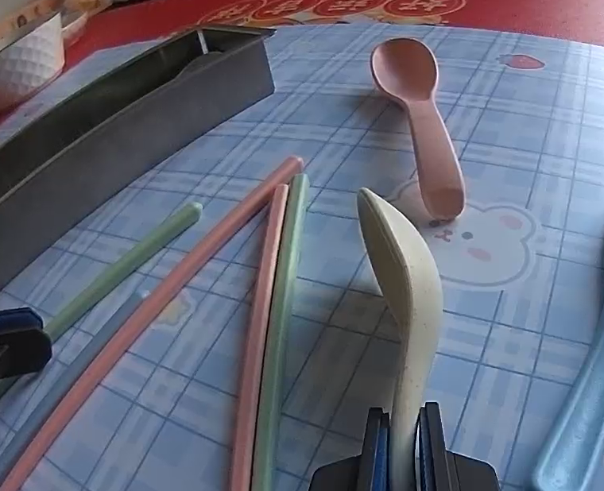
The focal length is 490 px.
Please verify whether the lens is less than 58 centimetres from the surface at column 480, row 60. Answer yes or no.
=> yes
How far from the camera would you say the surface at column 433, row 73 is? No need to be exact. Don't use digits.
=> twenty-five centimetres
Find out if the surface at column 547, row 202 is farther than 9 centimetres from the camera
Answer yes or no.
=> yes
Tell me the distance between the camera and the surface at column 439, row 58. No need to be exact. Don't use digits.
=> thirty centimetres
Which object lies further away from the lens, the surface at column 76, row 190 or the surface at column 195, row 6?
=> the surface at column 195, row 6
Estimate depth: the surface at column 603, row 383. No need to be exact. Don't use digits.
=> eleven centimetres
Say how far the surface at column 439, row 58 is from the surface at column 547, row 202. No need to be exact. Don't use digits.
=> sixteen centimetres
